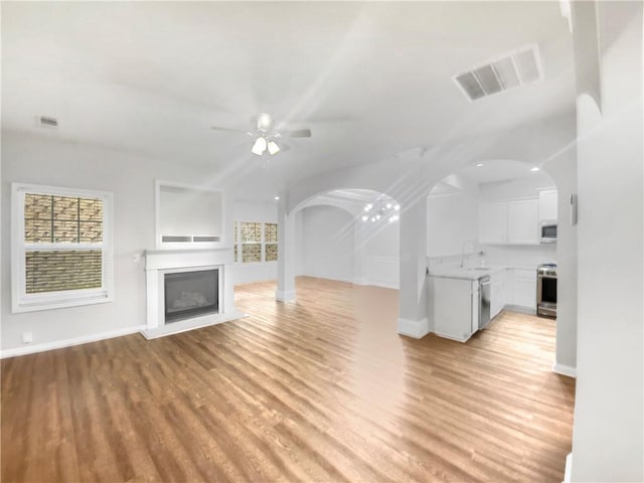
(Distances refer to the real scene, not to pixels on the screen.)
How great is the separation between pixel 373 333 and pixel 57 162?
5079 millimetres

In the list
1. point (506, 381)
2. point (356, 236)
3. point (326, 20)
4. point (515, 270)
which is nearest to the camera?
point (326, 20)

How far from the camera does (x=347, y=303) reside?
5.96m

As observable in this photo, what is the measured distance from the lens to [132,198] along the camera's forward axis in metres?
4.09

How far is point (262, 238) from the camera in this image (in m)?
9.21

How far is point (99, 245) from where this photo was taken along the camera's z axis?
3832 millimetres

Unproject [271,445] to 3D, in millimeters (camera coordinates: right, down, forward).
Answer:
(-358, 1437, 1829)

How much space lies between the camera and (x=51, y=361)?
10.2ft

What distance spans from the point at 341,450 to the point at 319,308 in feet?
12.2

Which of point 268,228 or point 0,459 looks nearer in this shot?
point 0,459

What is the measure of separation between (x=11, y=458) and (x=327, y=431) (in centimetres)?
211

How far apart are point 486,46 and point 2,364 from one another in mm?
5718

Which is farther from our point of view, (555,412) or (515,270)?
(515,270)

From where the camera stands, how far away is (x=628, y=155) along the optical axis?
901mm

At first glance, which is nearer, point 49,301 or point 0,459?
point 0,459

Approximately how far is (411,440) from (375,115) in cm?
291

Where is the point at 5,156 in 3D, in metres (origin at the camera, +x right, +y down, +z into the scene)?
(-3.89, -1.05, 3.19)

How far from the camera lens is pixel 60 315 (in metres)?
3.54

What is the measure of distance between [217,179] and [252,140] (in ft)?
6.11

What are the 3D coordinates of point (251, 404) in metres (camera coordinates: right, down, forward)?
(-0.63, 1.43, 2.29)

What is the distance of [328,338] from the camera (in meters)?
3.81

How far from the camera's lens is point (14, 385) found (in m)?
2.58

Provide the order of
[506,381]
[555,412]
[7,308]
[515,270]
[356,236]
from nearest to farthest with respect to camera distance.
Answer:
[555,412] < [506,381] < [7,308] < [515,270] < [356,236]
